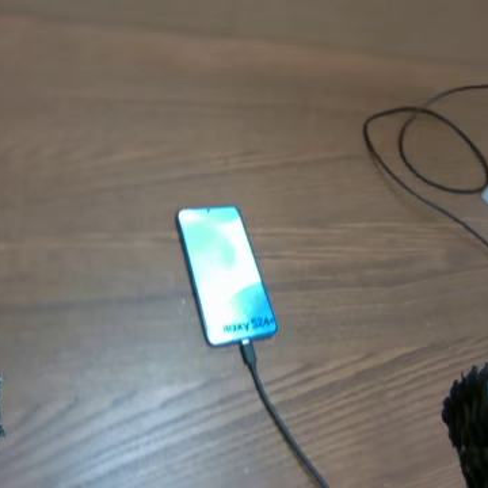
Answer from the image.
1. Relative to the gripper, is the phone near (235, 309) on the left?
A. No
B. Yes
A
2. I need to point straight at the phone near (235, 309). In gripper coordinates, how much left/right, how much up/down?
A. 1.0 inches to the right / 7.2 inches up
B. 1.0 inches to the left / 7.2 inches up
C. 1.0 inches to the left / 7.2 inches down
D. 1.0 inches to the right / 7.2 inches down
D
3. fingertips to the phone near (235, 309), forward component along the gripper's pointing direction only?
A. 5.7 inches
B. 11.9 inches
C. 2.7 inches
B
